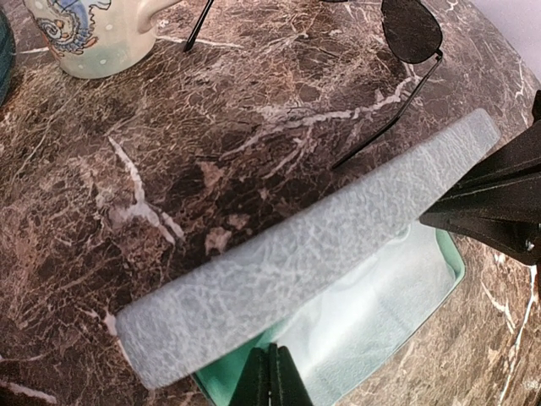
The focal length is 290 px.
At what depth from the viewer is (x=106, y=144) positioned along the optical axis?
0.141 meters

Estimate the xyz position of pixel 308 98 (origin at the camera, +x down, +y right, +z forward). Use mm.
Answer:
(-68, 29, 178)

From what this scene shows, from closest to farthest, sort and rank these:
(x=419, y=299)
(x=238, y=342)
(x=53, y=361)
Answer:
(x=238, y=342) < (x=53, y=361) < (x=419, y=299)

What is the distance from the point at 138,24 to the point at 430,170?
0.514 ft

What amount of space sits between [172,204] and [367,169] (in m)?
0.116

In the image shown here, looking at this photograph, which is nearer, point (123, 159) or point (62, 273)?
point (62, 273)

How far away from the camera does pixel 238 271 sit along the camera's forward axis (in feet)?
0.178

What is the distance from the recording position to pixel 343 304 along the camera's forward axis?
12.9 centimetres

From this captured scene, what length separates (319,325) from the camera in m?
0.126

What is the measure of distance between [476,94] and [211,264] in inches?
12.84

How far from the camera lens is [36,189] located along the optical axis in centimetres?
12.5

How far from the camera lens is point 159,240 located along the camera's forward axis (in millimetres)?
134

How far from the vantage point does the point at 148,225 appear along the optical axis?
0.135 m

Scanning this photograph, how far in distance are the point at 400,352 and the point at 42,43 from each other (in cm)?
32.1

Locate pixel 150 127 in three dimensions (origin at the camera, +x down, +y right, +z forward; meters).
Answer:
(-0.043, -0.063, 0.149)

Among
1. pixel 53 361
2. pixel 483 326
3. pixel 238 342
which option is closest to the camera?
pixel 238 342

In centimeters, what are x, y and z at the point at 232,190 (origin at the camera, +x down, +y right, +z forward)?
(-0.7, -1.6, 14.9)

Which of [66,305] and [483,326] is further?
[483,326]

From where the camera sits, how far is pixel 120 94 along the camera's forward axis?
0.496ft

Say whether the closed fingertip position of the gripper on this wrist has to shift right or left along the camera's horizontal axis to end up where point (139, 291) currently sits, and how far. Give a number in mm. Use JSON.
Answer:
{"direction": "left", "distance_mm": 61}

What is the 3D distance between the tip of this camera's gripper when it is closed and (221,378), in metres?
0.034

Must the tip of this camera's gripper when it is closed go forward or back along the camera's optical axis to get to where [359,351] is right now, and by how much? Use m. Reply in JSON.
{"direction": "forward", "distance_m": 0.033}

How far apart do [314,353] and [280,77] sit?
6.45 inches

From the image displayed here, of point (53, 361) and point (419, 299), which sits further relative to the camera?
point (419, 299)

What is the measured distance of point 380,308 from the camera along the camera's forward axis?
135 mm

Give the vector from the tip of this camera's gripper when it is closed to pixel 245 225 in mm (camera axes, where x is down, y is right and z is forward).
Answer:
(-43, -11, 53)

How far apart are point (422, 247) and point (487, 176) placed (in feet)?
0.200
